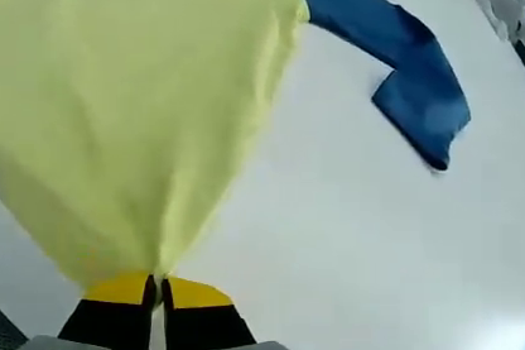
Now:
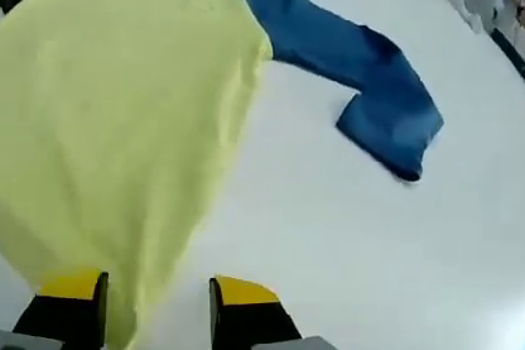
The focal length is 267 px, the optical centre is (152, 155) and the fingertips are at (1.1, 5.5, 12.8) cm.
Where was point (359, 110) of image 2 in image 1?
[394, 88]
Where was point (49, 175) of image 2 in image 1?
[65, 125]
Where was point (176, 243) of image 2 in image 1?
[205, 203]
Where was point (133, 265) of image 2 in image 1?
[156, 226]
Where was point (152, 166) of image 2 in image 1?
[178, 122]
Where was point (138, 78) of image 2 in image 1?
[165, 29]
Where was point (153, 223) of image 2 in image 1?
[181, 178]
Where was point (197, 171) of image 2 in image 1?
[231, 127]
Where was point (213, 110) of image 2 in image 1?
[250, 66]
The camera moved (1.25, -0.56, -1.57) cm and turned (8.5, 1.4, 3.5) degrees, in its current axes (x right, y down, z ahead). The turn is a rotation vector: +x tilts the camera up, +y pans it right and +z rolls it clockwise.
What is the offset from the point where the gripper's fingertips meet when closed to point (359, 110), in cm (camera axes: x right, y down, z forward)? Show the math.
In image 1: (394, 88)
Lens distortion: too large to triangulate
Estimated depth ≈ 16.1 cm
Right of the camera ≈ 16.2 cm
Down from the camera ≈ -3.5 cm
From the fingertips = (right, down, depth) − fingertips = (16.2, -3.5, 16.1) − (1.1, 5.5, 12.8) = (15.1, -9.0, 3.3) cm
If I closed now, would that point be between the fingertips? no
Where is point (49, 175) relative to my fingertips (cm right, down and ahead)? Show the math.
In image 1: (65, 125)
Lens distortion: small
With the camera's turn undone = (65, 125) rotated by (-8.5, -1.4, -3.5) degrees = (58, 170)
Disparity in x = 58 − 49 = 9 px, too small to triangulate
Estimated depth ≈ 17.4 cm
Right of the camera ≈ -7.1 cm
Down from the camera ≈ 1.4 cm
From the fingertips = (right, down, depth) − fingertips = (-7.1, 1.4, 17.4) − (1.1, 5.5, 12.8) = (-8.2, -4.1, 4.6) cm
If I closed now, would that point be between the fingertips? no
